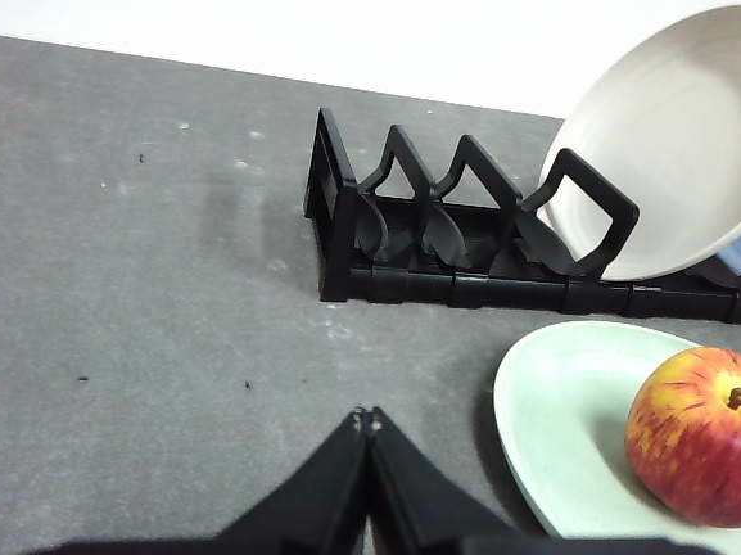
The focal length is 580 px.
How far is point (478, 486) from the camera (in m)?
0.261
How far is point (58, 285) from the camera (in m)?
0.309
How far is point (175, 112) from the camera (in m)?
0.534
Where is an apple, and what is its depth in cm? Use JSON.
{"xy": [697, 418], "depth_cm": 23.4}
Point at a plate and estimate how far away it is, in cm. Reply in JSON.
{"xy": [672, 125], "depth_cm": 42.0}
